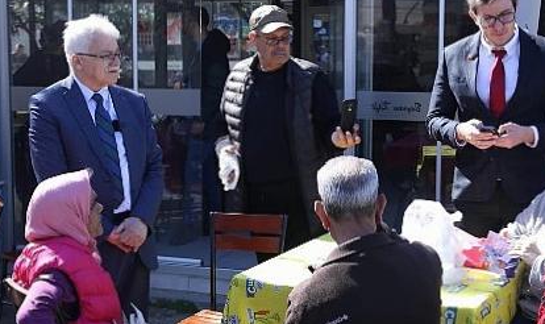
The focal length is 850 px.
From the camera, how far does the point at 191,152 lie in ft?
20.6

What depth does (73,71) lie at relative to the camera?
3.45m

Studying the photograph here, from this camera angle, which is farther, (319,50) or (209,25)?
(319,50)

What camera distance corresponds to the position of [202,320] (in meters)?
3.94

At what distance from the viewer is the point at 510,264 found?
10.3 ft

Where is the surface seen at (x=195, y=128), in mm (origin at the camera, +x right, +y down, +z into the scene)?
(-563, -245, 6180)

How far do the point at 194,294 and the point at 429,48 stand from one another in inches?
90.7

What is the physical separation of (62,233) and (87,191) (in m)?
0.16

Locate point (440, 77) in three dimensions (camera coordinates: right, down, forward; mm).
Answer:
(778, -394, 3951)

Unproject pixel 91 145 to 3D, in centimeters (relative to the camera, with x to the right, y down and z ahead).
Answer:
(-73, -7, 340)

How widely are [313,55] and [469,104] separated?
4.56 meters

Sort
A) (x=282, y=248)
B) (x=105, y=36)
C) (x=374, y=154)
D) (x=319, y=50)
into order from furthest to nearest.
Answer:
(x=319, y=50)
(x=374, y=154)
(x=282, y=248)
(x=105, y=36)

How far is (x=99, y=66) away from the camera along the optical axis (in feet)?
11.0

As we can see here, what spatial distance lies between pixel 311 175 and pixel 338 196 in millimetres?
1792

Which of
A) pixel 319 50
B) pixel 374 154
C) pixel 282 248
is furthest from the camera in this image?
pixel 319 50

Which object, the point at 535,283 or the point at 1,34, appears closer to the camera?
the point at 535,283

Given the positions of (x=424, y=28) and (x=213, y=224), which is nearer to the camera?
(x=213, y=224)

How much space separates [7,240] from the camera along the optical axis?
246 inches

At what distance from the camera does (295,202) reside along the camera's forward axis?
4.27m

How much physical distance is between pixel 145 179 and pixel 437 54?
8.86ft

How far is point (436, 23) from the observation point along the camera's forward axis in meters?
5.76

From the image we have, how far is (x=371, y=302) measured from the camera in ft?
7.39

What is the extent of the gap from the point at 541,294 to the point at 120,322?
138cm
